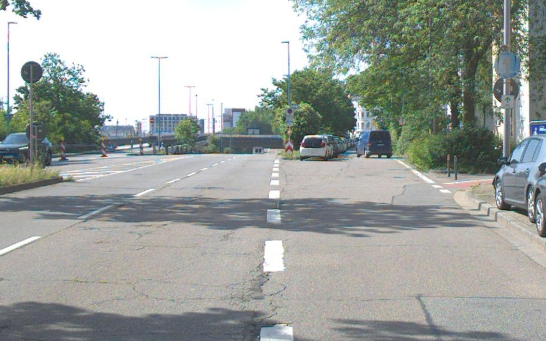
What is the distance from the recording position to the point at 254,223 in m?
16.3

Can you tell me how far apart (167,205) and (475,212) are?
6.37 m

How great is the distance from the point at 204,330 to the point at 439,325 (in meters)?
1.92

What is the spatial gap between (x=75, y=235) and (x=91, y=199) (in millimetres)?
7841

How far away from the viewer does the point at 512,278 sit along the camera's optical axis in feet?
33.7

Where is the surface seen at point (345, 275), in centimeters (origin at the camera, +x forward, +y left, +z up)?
(1037, -80, -110)

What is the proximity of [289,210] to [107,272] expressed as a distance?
8.63 metres

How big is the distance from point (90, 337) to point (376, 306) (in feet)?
8.62

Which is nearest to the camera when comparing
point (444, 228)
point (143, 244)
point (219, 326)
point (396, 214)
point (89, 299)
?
point (219, 326)

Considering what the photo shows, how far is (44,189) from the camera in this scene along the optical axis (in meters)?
25.3

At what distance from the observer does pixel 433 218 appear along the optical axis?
56.7 ft

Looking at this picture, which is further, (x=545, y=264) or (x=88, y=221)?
(x=88, y=221)

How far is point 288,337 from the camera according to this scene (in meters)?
7.30

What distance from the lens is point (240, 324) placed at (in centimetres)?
779

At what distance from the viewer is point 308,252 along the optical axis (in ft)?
40.5

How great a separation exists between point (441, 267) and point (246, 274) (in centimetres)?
231

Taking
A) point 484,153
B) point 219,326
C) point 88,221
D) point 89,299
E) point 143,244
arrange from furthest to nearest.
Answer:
point 484,153, point 88,221, point 143,244, point 89,299, point 219,326

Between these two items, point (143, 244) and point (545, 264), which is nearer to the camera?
point (545, 264)

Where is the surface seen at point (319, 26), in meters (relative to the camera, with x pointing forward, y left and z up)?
(44.92, -2.23, 6.55)

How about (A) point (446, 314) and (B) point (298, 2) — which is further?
(B) point (298, 2)

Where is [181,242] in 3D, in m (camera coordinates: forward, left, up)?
(13.60, 1.28, -0.96)

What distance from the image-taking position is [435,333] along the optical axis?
733 cm

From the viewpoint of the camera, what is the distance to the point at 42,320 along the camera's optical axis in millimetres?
8048
